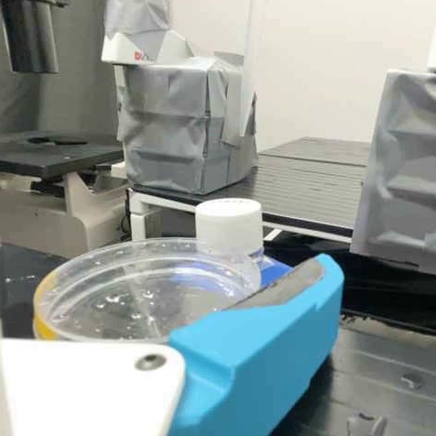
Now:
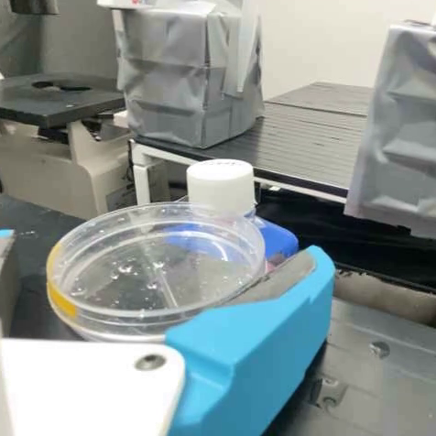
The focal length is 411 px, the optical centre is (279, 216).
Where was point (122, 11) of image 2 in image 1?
[124, 67]
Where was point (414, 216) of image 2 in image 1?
[421, 251]
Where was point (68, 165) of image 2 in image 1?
[62, 217]
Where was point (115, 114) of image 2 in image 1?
[113, 166]
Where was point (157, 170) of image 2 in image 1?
[152, 221]
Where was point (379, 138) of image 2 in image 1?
[382, 175]
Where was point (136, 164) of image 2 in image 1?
[133, 213]
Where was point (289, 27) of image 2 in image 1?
[277, 87]
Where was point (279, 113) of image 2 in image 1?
[273, 163]
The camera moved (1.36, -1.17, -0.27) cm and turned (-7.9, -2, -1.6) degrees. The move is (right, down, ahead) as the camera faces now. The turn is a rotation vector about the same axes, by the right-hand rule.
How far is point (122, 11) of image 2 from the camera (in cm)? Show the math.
Match in image 1: (124, 67)
Lens distortion: small
Without the rotation = (124, 67) rotated by (7.9, 2, 1.6) degrees = (136, -3)
Parallax in x = 136 - 122 = 14 px
Pixels from centre = 136 - 279 = -143 px
Depth = (focal length * move right - pixels from centre * move ahead) / parallax = (411 * 1.36 - (-143) * (-0.27)) / 14 = (558.96 - 38.61) / 14 = 520.35 / 14 = 37.2 cm
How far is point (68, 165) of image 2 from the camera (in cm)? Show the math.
Match in image 1: (62, 217)
Lens distortion: small
Without the rotation = (62, 217) rotated by (7.9, 2, 1.6) degrees = (79, 155)
Parallax in x = 79 - 68 = 11 px
Pixels from centre = 79 - 279 = -200 px
Depth = (focal length * move right - pixels from centre * move ahead) / parallax = (411 * 1.36 - (-200) * (-0.27)) / 11 = (558.96 - 54) / 11 = 504.96 / 11 = 45.9 cm
